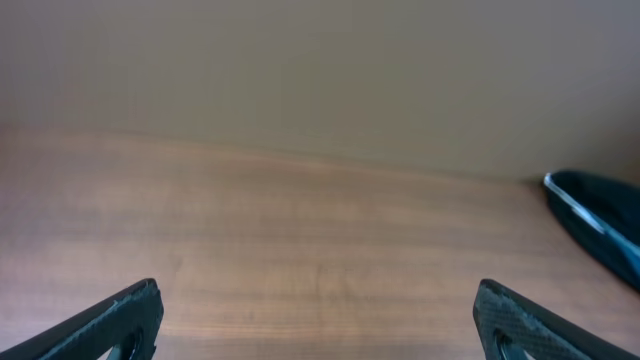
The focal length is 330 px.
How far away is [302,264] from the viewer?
1.349ft

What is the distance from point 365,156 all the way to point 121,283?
1.535ft

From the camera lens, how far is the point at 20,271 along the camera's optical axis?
1.074 ft

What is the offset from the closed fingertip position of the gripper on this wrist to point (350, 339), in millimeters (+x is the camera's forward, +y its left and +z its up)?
(242, -32, -132)

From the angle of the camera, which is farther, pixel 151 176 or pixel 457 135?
pixel 457 135

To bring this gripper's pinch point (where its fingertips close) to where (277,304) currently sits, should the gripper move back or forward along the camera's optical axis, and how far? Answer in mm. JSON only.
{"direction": "forward", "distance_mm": 261}

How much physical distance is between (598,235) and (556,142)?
209 mm

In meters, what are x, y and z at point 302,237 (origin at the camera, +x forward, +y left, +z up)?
(0.454, 0.025, -0.079)

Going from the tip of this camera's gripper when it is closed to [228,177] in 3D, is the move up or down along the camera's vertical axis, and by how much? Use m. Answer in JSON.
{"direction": "up", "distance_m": 0.039}

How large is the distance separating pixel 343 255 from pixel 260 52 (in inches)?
13.39

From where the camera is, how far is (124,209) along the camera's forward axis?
16.96 inches

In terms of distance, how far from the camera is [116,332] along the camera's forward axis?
0.245 ft

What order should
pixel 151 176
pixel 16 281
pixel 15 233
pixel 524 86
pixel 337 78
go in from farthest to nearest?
pixel 524 86 → pixel 337 78 → pixel 151 176 → pixel 15 233 → pixel 16 281

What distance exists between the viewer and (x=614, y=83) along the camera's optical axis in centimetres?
61.6

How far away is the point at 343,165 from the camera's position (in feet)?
2.138

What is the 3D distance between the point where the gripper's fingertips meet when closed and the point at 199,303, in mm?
289

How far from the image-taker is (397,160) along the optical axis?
2.211 ft

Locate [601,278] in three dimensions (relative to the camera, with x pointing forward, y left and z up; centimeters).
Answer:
(51.0, -44.6, -15.5)

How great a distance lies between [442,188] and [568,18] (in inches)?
13.81

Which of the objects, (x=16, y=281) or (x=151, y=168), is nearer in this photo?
(x=16, y=281)

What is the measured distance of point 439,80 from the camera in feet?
1.893

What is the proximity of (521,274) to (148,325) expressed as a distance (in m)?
0.532

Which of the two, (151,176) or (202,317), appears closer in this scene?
(202,317)

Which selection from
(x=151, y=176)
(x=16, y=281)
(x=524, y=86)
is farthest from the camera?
(x=524, y=86)

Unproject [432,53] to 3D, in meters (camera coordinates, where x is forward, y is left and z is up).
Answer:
(0.546, -0.189, 0.215)

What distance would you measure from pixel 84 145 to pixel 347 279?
480mm

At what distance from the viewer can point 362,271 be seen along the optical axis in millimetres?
422
